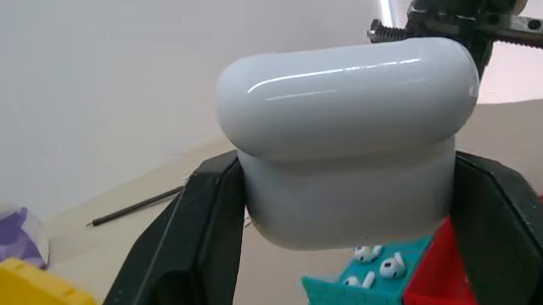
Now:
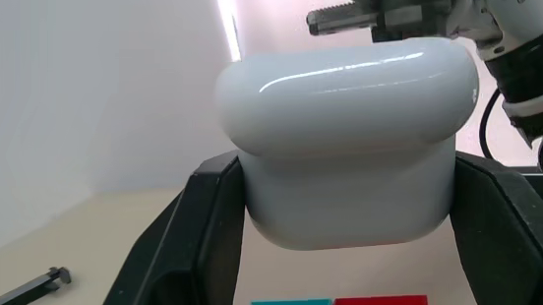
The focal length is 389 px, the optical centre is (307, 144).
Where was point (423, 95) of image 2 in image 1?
moved
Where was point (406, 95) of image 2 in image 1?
moved
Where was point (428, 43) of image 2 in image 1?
on the gripper
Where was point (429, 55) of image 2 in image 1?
on the gripper
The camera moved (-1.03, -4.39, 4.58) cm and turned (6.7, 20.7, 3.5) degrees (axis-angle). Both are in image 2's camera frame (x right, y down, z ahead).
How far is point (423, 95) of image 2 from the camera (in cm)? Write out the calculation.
Same point in image 1: it moved, so can't triangulate
Depth by eye ≈ 7.3 cm
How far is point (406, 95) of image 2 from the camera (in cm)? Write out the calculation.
Same point in image 1: it moved, so can't triangulate
Depth by eye ≈ 7.3 cm
